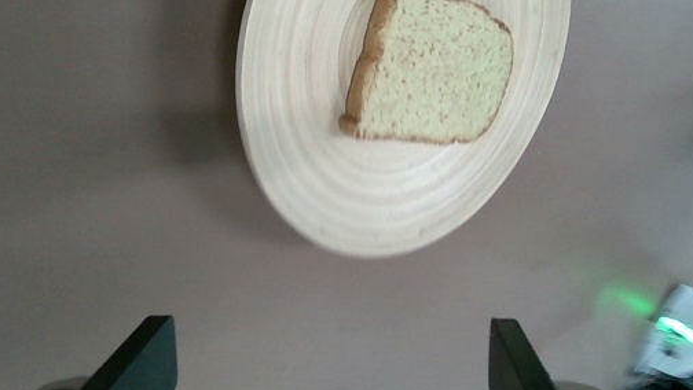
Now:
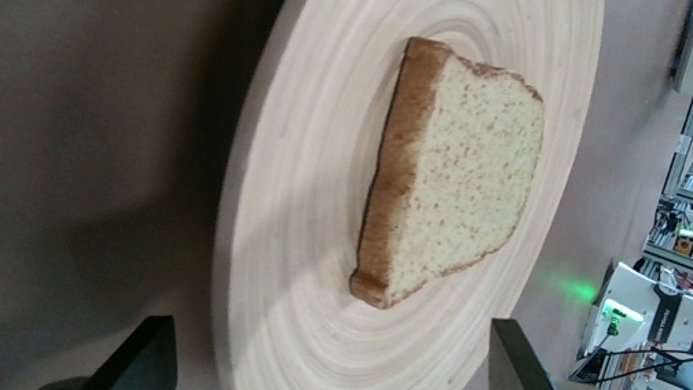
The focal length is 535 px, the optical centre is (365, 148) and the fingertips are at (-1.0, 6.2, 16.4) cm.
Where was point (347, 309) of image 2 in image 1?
[335, 138]
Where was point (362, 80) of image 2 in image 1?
out of view
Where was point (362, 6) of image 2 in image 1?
out of view
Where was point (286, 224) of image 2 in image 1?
[288, 52]
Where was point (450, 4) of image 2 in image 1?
out of view
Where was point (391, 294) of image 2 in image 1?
[362, 129]
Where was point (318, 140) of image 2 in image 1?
[313, 8]
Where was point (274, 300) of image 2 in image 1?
[277, 93]
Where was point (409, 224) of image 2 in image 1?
[378, 84]
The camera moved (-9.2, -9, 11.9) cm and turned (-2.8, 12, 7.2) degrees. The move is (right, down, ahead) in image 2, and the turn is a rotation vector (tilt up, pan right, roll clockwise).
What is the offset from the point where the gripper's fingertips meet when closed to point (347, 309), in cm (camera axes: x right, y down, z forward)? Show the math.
Match in image 1: (335, 138)
Lens distortion: small
With the camera's turn undone = (335, 138) rotated by (2.8, -12, -7.2) degrees = (217, 122)
Parallax in y = 122 - 309 = -187 px
Pixels from centre = 122 - 148 = -26 px
Depth = (focal length * move down - pixels from centre * move ahead) / parallax = (535 * (-9) - (-26) * 11.9) / (-187) = (-4815 - (-309.4)) / (-187) = -4505.6 / (-187) = 24.1 cm
Right of the camera = (x - centre x) * depth / focal length = (347 - 365) * 24.1 / 535 = -0.8 cm
Down from the camera = (y - centre y) * depth / focal length = (309 - 148) * 24.1 / 535 = 7.3 cm
From the fingertips = (right, down, depth) - fingertips = (-0.8, 7.3, 24.1) - (-1.0, 6.2, 16.4) = (0.2, 1.1, 7.7) cm
Between the fingers? no
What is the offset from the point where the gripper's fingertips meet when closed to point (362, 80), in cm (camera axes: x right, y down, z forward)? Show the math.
Match in image 1: out of view, so can't triangulate
Depth ≈ 20.1 cm
Right of the camera = (x - centre x) * depth / focal length = (362 - 365) * 20.1 / 535 = -0.1 cm
Down from the camera = (y - centre y) * depth / focal length = (80 - 148) * 20.1 / 535 = -2.6 cm
From the fingertips = (right, down, depth) - fingertips = (-0.1, -2.6, 20.1) - (-1.0, 6.2, 16.4) = (0.9, -8.8, 3.7) cm
Between the fingers? no
